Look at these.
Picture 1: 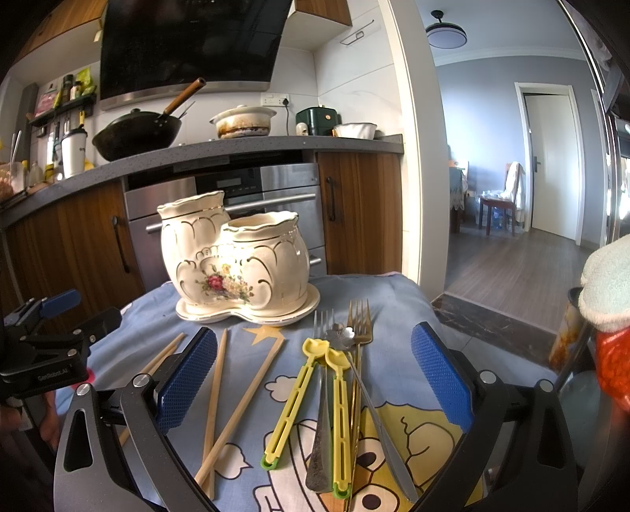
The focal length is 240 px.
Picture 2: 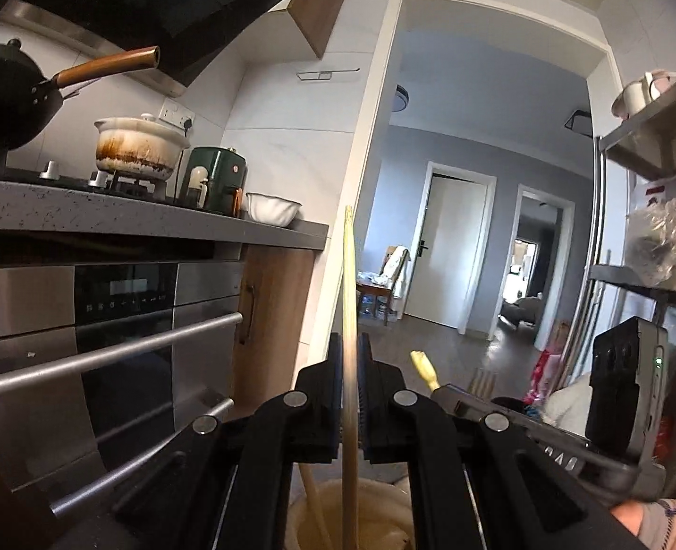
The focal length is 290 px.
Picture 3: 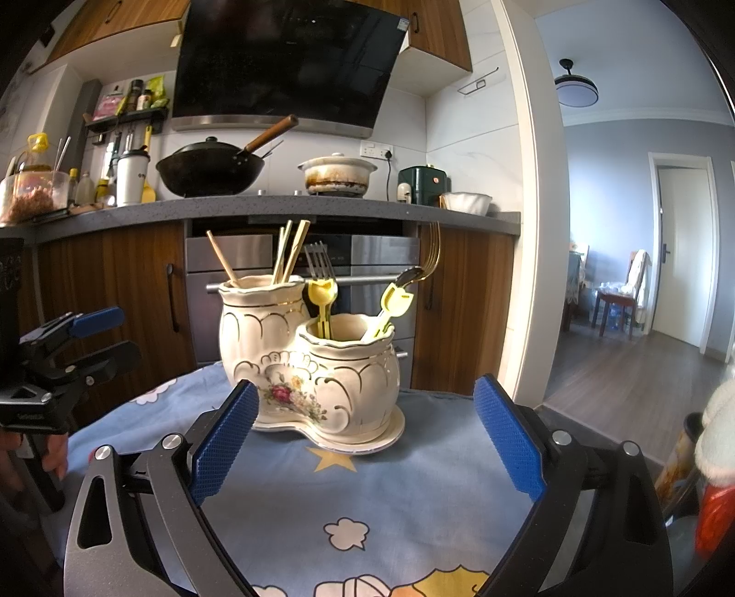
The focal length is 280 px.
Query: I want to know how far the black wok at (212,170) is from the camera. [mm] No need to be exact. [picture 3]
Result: 625 mm.
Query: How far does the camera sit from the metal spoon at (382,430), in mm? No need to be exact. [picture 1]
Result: 125 mm.
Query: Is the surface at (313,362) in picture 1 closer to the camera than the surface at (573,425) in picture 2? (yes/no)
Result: Yes.
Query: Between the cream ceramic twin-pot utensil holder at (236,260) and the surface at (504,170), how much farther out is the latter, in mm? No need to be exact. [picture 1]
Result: 2114 mm.
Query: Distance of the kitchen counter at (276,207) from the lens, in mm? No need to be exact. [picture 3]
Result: 553 mm.
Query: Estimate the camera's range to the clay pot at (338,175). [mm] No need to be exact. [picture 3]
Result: 826 mm.
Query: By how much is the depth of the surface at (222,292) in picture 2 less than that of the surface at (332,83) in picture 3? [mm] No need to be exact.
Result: 349 mm.
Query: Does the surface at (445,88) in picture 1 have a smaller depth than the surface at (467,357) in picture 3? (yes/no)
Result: No.
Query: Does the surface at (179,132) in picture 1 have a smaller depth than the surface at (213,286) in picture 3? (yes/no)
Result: No.
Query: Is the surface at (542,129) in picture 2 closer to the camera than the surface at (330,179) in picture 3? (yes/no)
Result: No.
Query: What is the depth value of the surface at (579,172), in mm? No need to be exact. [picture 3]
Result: 2391 mm.
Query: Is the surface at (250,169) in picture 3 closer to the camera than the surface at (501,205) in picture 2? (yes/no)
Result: Yes.
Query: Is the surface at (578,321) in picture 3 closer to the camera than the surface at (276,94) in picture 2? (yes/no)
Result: No.
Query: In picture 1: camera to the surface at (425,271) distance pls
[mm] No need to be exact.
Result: 1072 mm.
